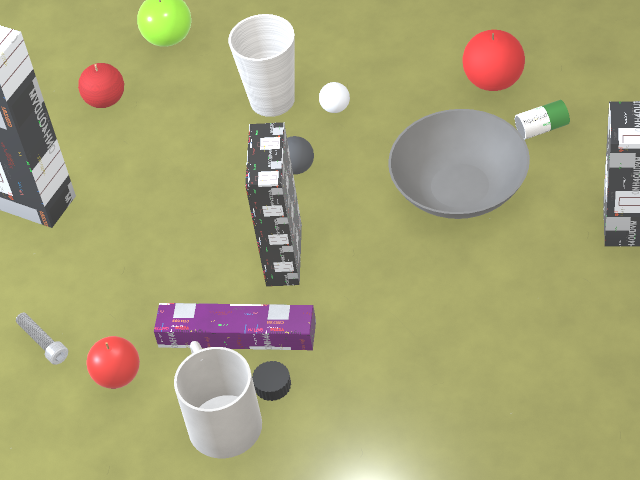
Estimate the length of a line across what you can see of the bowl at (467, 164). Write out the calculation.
True size ~ 16.8 cm
Edge pixels: (389, 164), (528, 164)
Apparent size = 528 - 389 = 139 px
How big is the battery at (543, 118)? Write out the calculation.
True size ~ 6.6 cm
Edge pixels: (517, 127), (567, 111)
Apparent size = sqrt((567 - 517)**2 + (127 - 111)**2) = 52 px
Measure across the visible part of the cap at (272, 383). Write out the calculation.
True size ~ 4.6 cm
Edge pixels: (267, 361), (276, 399)
Apparent size = sqrt((276 - 267)**2 + (399 - 361)**2) = 39 px
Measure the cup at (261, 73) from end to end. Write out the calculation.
True size ~ 13.1 cm
Edge pixels: (260, 14), (263, 115)
Apparent size = sqrt((263 - 260)**2 + (115 - 14)**2) = 101 px
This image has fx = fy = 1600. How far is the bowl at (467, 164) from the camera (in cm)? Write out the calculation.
Distance = focal length * true size / apparent size = 1600 * 16.8 / 139 = 193.4 cm
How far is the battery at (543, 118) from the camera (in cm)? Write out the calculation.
Distance = focal length * true size / apparent size = 1600 * 6.6 / 52 = 203.1 cm
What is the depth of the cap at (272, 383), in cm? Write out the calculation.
Distance = focal length * true size / apparent size = 1600 * 4.6 / 39 = 188.7 cm
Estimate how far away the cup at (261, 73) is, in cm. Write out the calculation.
Distance = focal length * true size / apparent size = 1600 * 13.1 / 101 = 207.5 cm
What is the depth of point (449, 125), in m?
2.002
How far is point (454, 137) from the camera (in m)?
2.006
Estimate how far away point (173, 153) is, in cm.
206.6
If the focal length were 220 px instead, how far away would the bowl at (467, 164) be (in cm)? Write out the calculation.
Distance = focal length * true size / apparent size = 220 * 16.8 / 139 = 26.6 cm
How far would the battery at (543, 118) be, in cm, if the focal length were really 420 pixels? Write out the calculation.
Distance = focal length * true size / apparent size = 420 * 6.6 / 52 = 53.3 cm
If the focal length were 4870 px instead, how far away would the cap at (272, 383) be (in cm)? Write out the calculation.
Distance = focal length * true size / apparent size = 4870 * 4.6 / 39 = 574.4 cm
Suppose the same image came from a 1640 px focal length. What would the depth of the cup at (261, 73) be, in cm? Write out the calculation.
Distance = focal length * true size / apparent size = 1640 * 13.1 / 101 = 212.7 cm
